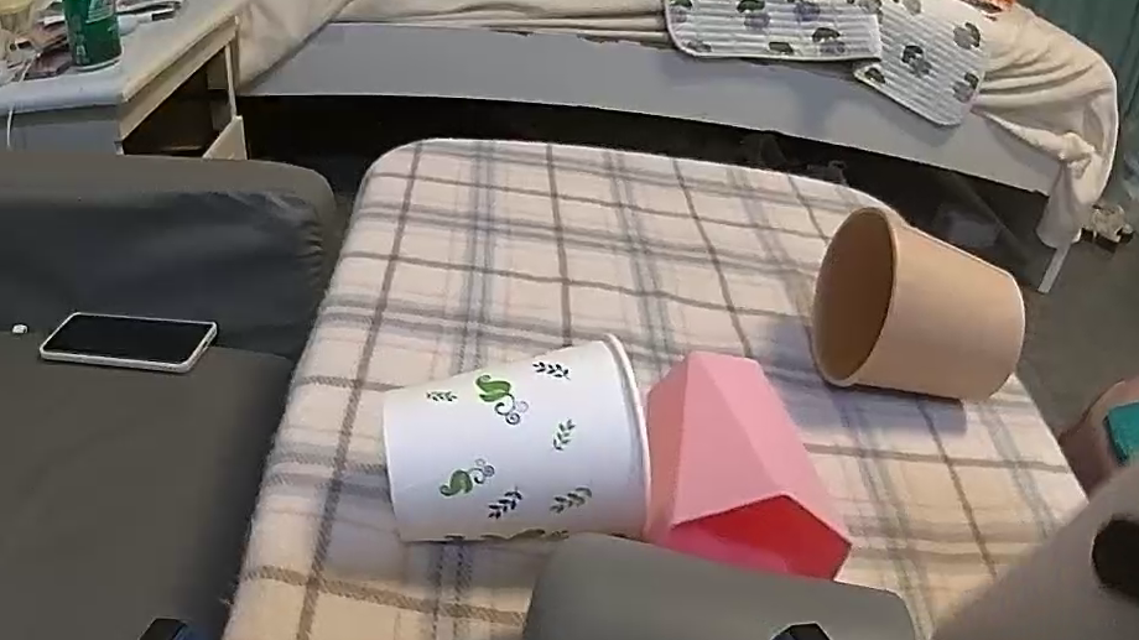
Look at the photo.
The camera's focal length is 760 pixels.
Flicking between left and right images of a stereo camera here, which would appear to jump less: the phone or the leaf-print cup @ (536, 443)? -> the phone
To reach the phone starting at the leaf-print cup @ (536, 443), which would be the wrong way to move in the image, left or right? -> right
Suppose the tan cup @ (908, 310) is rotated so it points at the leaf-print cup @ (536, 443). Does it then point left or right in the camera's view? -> left
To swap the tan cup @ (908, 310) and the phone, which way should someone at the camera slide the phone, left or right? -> right
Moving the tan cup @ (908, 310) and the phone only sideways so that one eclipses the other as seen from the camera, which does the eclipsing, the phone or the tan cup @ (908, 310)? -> the tan cup
